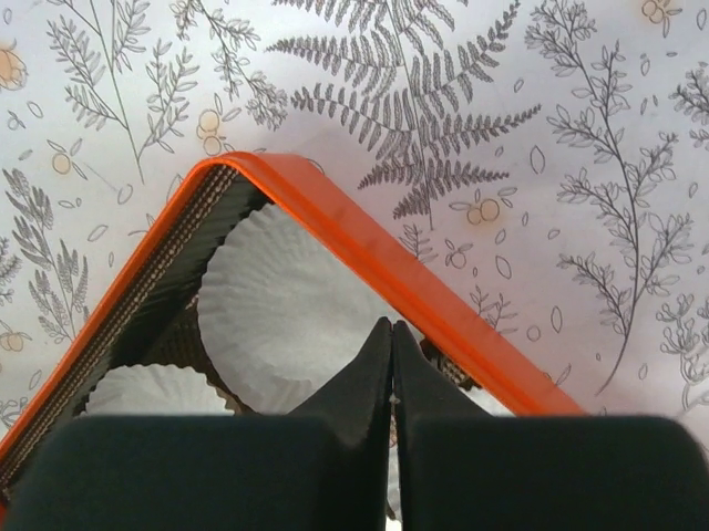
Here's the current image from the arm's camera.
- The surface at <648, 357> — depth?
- About 18.6 cm.
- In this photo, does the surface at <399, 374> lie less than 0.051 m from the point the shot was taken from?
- No.
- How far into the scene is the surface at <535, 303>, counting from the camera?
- About 19.3 cm.
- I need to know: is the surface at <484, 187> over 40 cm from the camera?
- No.
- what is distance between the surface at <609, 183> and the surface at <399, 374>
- About 13.0 cm.
